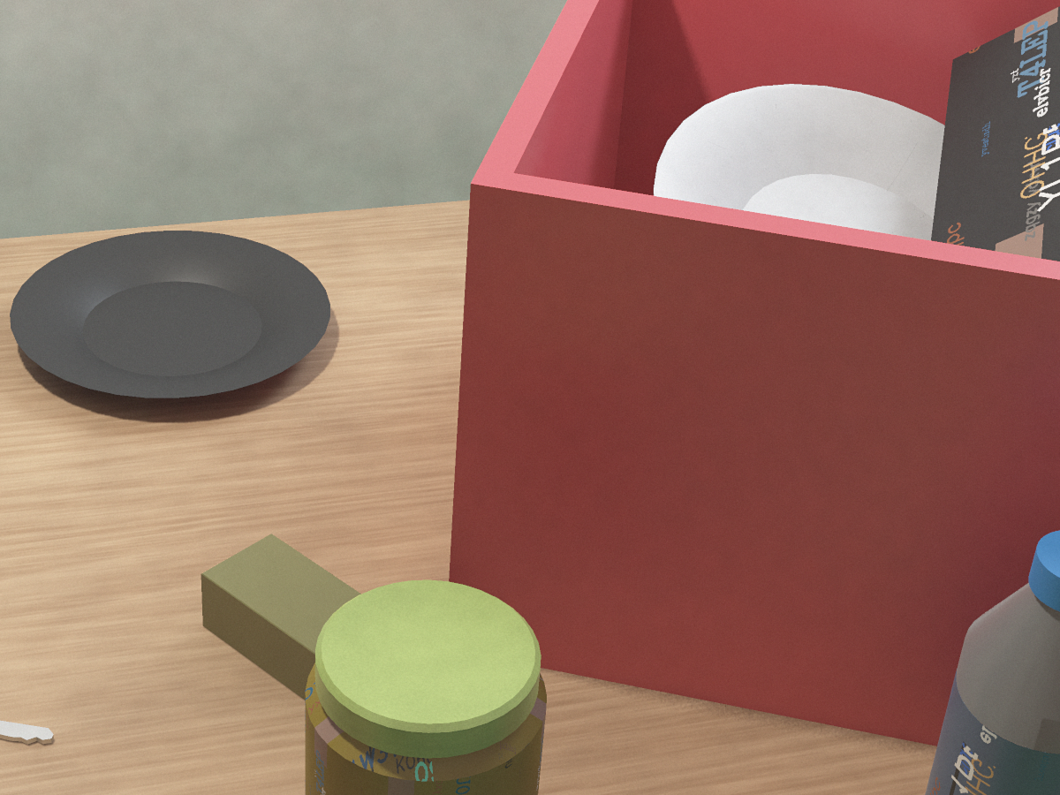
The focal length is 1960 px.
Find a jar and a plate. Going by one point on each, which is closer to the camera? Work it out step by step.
Jar: pixel (425, 696), depth: about 62.6 cm
Plate: pixel (170, 314), depth: about 101.4 cm
Compare the depths: 62.6 < 101.4
Answer: jar
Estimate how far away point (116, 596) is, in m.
0.835
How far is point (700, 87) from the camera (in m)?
0.972
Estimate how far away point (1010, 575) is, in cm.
74.0
